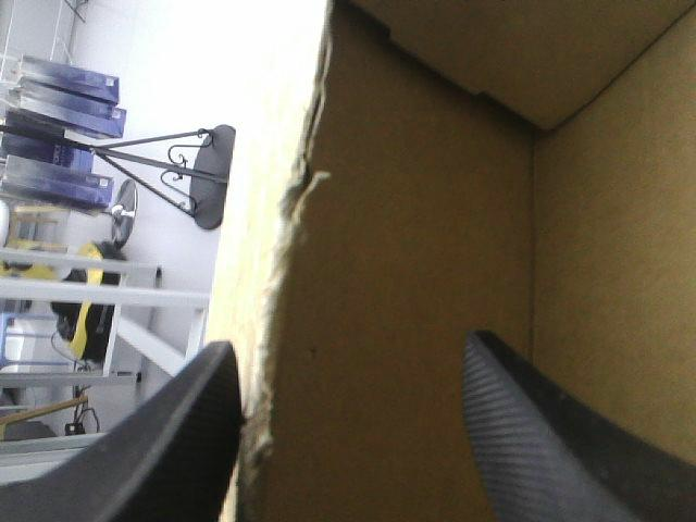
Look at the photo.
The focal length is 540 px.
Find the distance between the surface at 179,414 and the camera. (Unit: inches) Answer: Roughly 3.4 inches
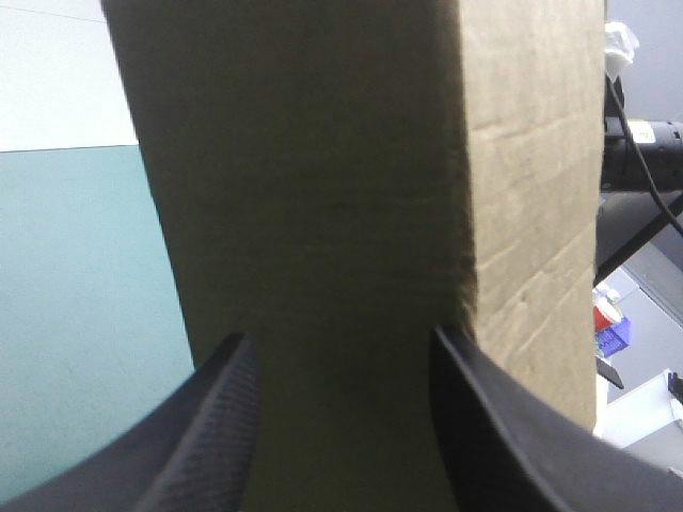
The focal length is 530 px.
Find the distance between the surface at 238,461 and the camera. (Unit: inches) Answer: Roughly 3.9 inches
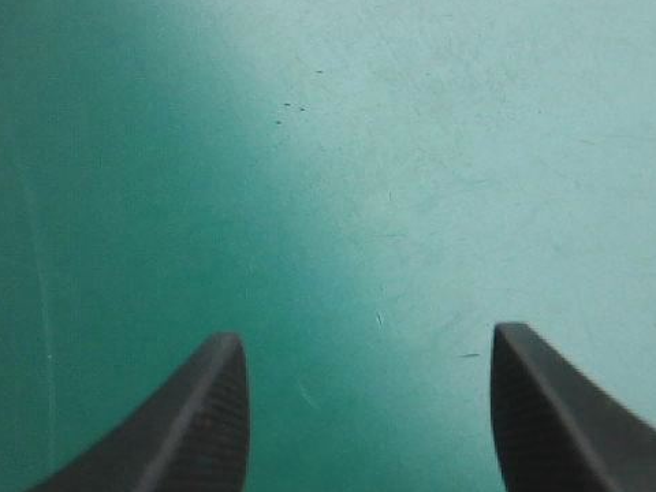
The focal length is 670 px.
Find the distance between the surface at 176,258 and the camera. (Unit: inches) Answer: Roughly 15.8 inches
